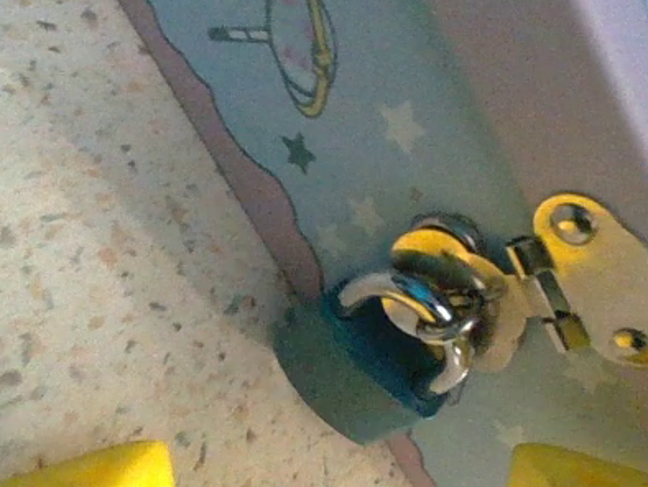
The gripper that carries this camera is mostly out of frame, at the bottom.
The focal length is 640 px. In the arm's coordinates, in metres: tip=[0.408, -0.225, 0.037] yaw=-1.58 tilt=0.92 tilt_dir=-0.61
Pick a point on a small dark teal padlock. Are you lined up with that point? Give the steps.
Small dark teal padlock: pixel (361, 371)
Spot straight below the gripper: (258, 462)
Error right in the image ~ 0.003 m
Error up in the image ~ 0.015 m
Image right, in the arm's axes = (cos(yaw), sin(yaw)) = (cos(-1.58), sin(-1.58)) = (-0.009, -1.000)
Image up, in the arm's axes = (-sin(yaw), cos(yaw)) = (1.000, -0.009)
Move = error right * image right + error up * image up = 0.003 * (-0.009, -1.000) + 0.015 * (1.000, -0.009) = (0.015, -0.003) m
Target = tip + move = (0.408, -0.225) + (0.015, -0.003) = (0.423, -0.228) m
Distance to move = sqrt(0.015**2 + (-0.003)**2) = 0.015 m
Lined up (within 0.02 m)? 0.015 < 0.02, so yes
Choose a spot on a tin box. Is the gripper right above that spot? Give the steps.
Tin box: pixel (461, 45)
Spot straight below the gripper: (258, 462)
Error right in the image ~ -0.011 m (as if seen from straight overhead; perspective puts the point's pixel right of the landing spot)
Error up in the image ~ 0.048 m
Image right, in the arm's axes = (cos(yaw), sin(yaw)) = (cos(-1.58), sin(-1.58)) = (-0.009, -1.000)
Image up, in the arm's axes = (-sin(yaw), cos(yaw)) = (1.000, -0.009)
Move = error right * image right + error up * image up = -0.011 * (-0.009, -1.000) + 0.048 * (1.000, -0.009) = (0.048, 0.011) m
Target = tip + move = (0.408, -0.225) + (0.048, 0.011) = (0.456, -0.214) m
Distance to move = sqrt(0.048**2 + 0.011**2) = 0.049 m
Lined up (within 0.02 m)? 0.049 >= 0.02, so no
